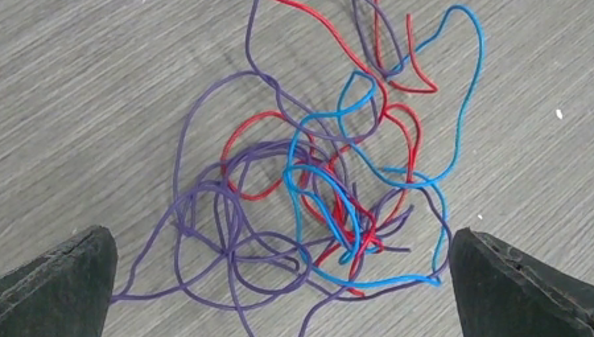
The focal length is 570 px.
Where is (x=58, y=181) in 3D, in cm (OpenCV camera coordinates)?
(-11.1, 0.6, 26.6)

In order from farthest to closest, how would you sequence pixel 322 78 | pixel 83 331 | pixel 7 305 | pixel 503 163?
pixel 503 163 > pixel 322 78 > pixel 83 331 > pixel 7 305

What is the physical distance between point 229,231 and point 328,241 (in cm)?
4.8

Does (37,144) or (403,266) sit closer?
(37,144)

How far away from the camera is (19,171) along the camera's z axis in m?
0.262

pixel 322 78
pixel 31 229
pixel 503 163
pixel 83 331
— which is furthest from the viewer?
pixel 503 163

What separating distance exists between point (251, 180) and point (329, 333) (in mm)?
88

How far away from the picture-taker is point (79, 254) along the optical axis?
0.122 m

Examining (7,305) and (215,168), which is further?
(215,168)

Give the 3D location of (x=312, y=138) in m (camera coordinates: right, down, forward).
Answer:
(0.008, -0.016, 0.296)

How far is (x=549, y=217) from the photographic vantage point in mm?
329

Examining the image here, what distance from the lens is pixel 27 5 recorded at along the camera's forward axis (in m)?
0.267

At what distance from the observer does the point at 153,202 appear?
0.904ft

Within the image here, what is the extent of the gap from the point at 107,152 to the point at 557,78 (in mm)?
257

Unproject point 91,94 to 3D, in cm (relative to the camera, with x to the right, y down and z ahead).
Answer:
(-9.8, -3.5, 27.2)

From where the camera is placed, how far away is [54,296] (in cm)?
10.8

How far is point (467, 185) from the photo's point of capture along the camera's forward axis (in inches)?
12.49

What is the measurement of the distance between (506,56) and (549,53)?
3.0cm

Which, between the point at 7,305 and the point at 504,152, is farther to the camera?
the point at 504,152

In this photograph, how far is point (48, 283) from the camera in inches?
4.15

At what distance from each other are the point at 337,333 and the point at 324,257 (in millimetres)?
50

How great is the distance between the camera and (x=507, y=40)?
1.079 ft

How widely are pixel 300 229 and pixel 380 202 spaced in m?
0.044
